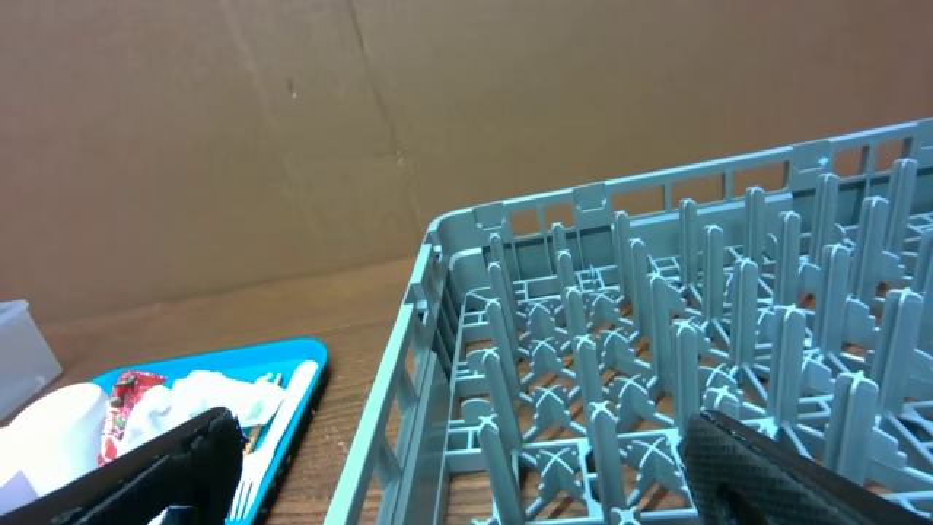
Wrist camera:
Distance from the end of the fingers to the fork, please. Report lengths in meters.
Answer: approximately 0.319 metres
